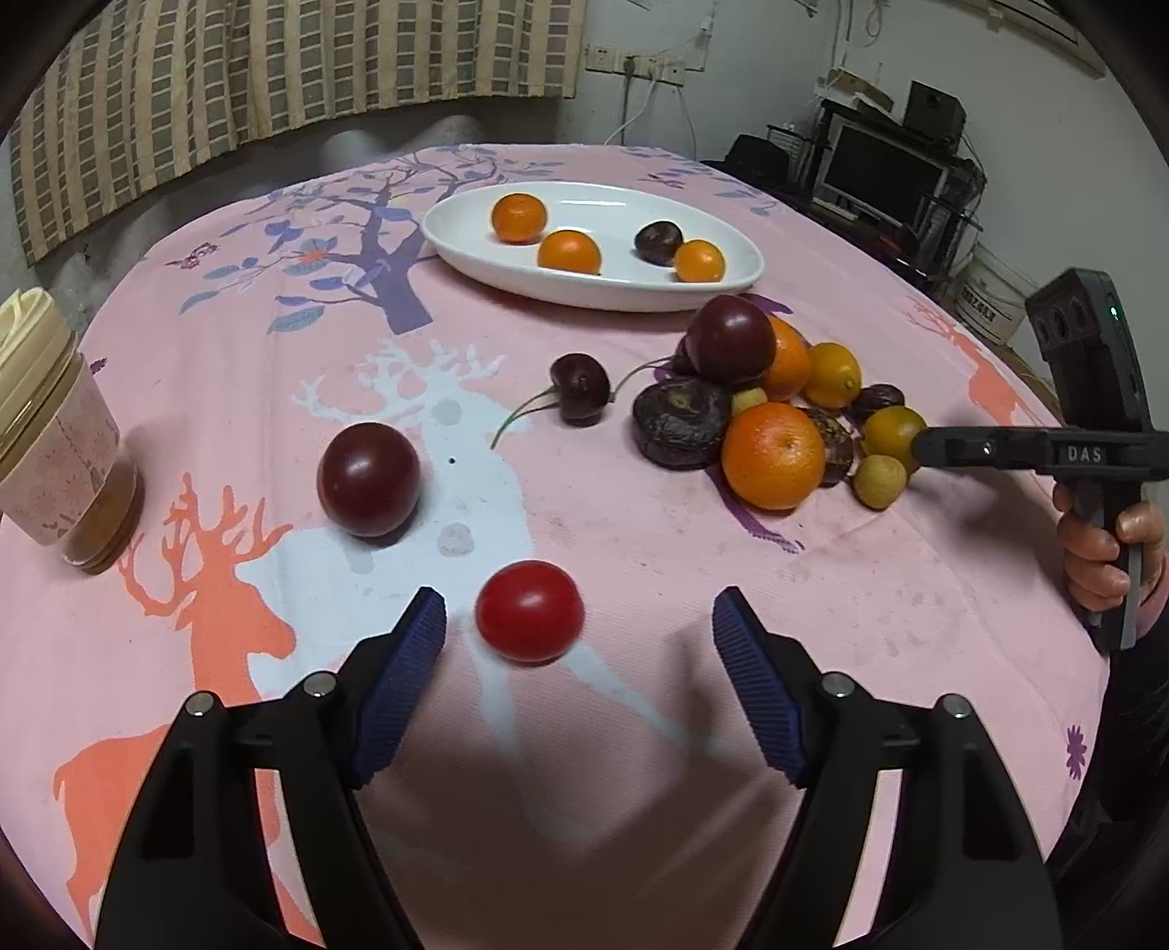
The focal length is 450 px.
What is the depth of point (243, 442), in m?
0.167
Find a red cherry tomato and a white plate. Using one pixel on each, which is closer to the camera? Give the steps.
Red cherry tomato: at (530, 612), depth: about 11.7 cm
White plate: at (606, 213), depth: about 36.8 cm
Compare the depths: 11.7 < 36.8
Answer: red cherry tomato
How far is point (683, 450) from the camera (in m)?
0.175
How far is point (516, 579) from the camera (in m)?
0.121
